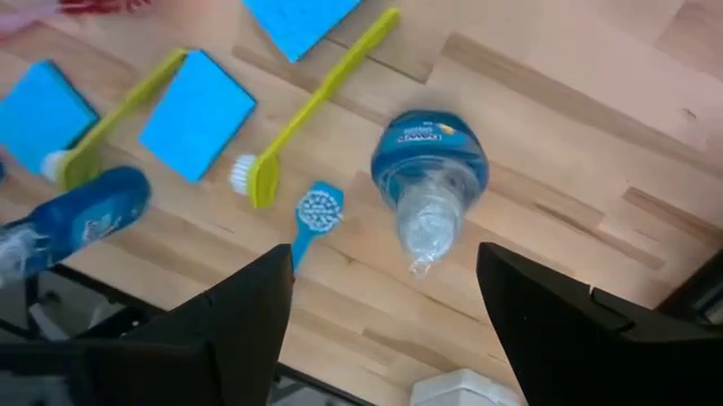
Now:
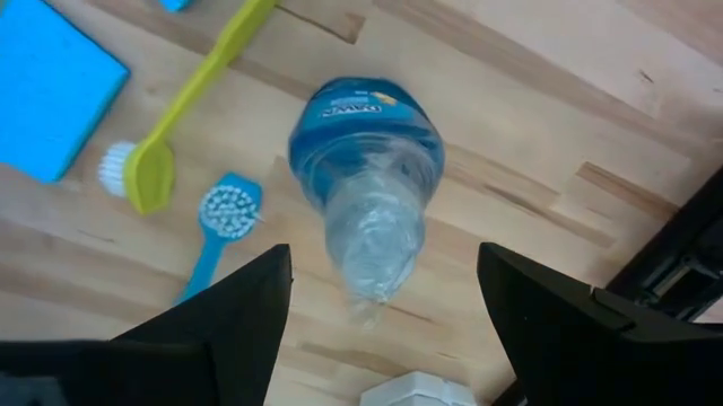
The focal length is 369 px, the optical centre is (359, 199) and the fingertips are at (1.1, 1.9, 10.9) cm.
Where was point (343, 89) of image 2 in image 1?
[414, 120]
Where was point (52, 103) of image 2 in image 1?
[203, 124]
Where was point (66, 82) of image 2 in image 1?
[214, 110]
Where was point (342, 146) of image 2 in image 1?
[410, 164]
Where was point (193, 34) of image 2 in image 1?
[305, 77]
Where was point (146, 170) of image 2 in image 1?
[262, 176]
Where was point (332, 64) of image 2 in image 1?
[407, 100]
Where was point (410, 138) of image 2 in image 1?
[460, 160]
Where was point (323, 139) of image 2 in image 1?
[396, 159]
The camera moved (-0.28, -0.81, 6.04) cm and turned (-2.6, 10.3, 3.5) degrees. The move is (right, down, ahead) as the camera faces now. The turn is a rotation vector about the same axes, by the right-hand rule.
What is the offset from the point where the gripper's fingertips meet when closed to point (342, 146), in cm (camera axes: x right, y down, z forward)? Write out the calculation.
Same point in image 1: (410, 164)
Lens distortion: small
Corrected for the turn = (410, 164) rotated by (2.6, -10.3, -3.5) degrees = (341, 146)
Disparity in x = 341 − 342 = -1 px, too small to triangulate
Estimated depth ≈ 17.4 cm
Right of the camera = (x − centre x) × depth / focal length = (342 − 359) × 17.4 / 369 = -0.8 cm
Down from the camera = (y − centre y) × depth / focal length = (146 − 199) × 17.4 / 369 = -2.5 cm
From the fingertips = (right, down, depth) − fingertips = (-0.8, -2.5, 17.4) − (1.1, 1.9, 10.9) = (-1.9, -4.4, 6.5) cm
Would the fingertips close on that exact spot? no
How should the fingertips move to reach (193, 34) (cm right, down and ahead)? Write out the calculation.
Same point in image 1: (305, 77)
Lens distortion: small, but the shift is too small to rely on once the turn is undone
Estimated depth ≈ 21.9 cm
Right of the camera ≈ -10.0 cm
Down from the camera ≈ -10.0 cm
From the fingertips = (right, down, depth) − fingertips = (-10.0, -10.0, 21.9) − (1.1, 1.9, 10.9) = (-11.1, -11.9, 11.0) cm
Would the fingertips close on that exact spot? no
